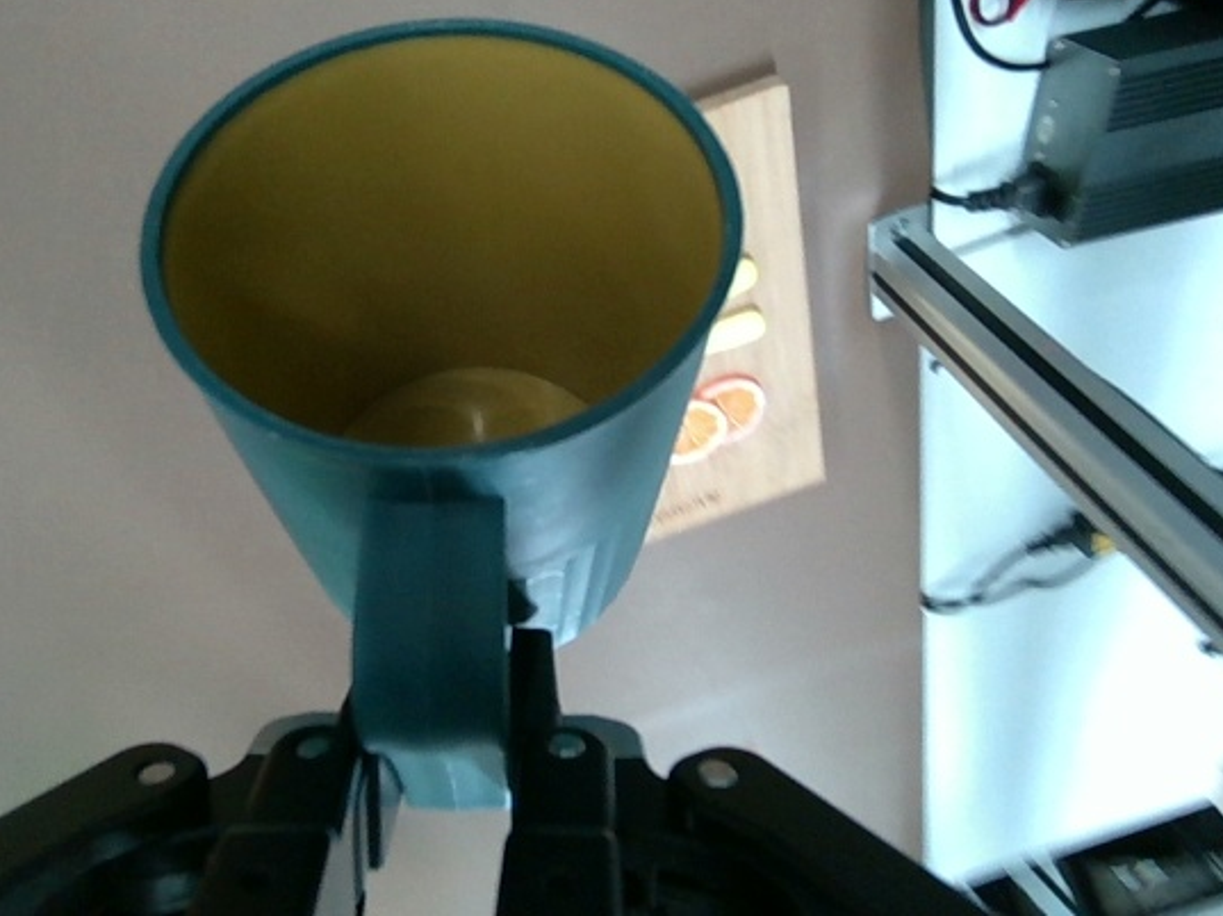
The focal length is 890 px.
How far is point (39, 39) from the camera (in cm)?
41.2
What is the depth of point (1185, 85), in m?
0.493
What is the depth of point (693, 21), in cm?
46.8
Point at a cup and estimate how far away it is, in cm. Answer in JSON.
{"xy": [440, 249], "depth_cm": 16.7}
